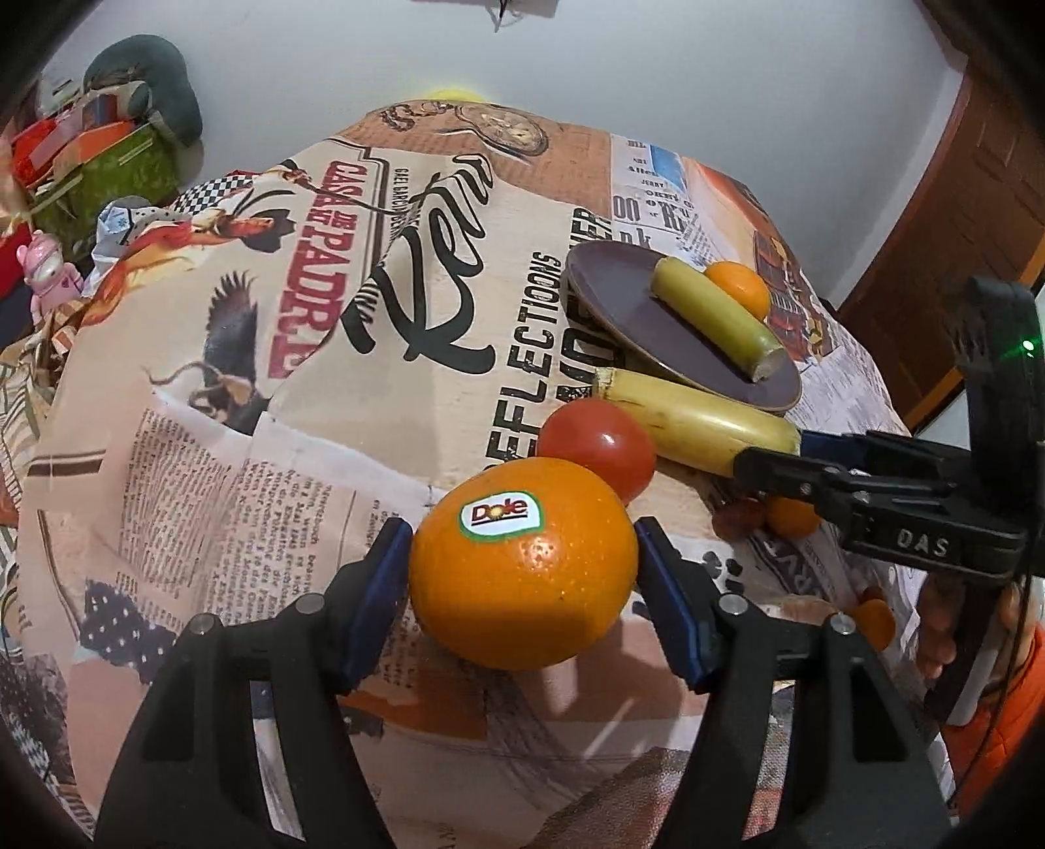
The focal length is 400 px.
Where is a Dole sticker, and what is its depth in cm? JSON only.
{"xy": [502, 514], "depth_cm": 9.5}
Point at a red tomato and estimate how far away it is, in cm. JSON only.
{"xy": [593, 434], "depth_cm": 15.1}
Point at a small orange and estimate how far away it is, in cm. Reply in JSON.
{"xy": [524, 564], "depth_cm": 8.7}
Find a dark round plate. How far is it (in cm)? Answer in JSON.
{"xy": [611, 275], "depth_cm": 28.0}
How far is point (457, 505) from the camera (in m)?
0.103
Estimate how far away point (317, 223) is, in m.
0.232
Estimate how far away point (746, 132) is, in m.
1.027
